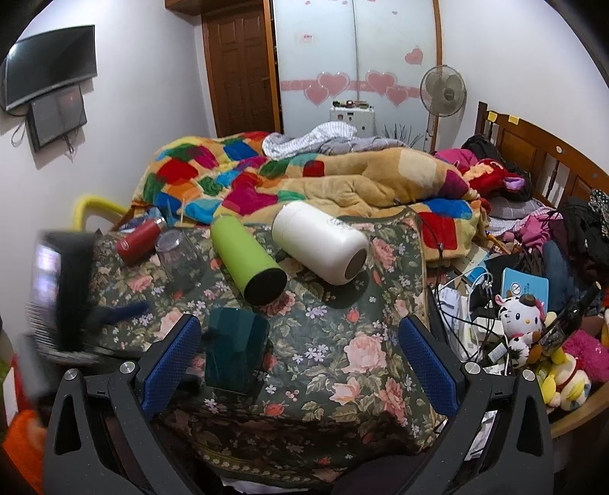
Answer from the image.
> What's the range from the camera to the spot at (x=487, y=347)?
Approx. 348 millimeters
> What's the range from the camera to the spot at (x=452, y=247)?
Approx. 533 millimeters
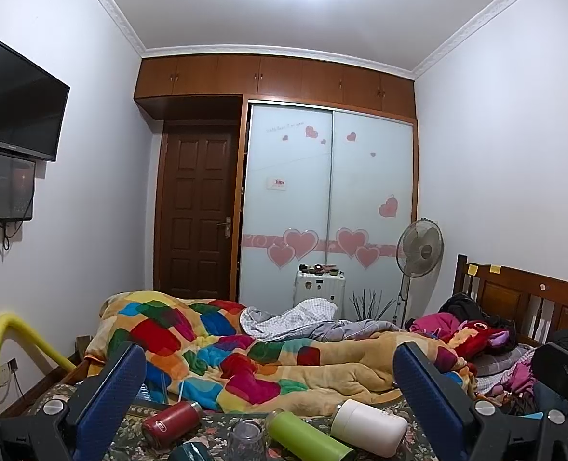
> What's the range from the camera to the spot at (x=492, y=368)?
Approx. 951 millimeters
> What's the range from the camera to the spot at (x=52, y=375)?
Approx. 1144 millimeters
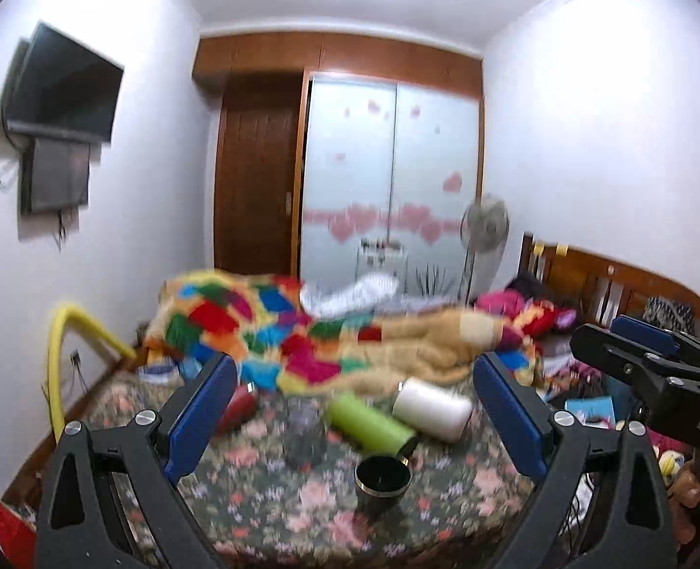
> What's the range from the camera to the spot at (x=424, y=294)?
Approx. 2516 millimeters
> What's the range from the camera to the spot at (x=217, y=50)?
Approx. 1767 millimeters
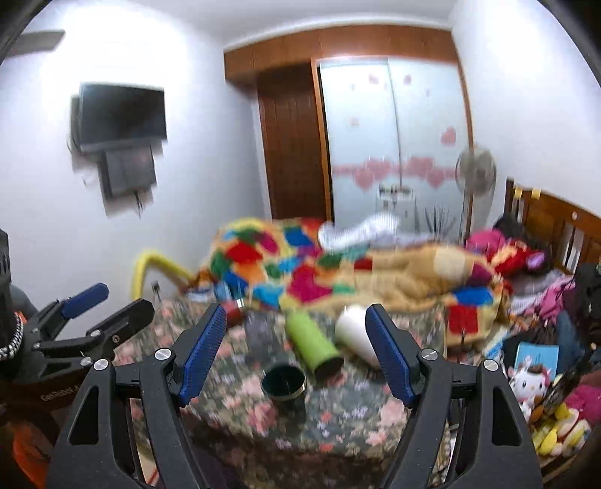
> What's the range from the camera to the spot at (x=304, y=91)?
Approx. 2457 millimeters
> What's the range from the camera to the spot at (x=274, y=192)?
Approx. 3142 millimeters
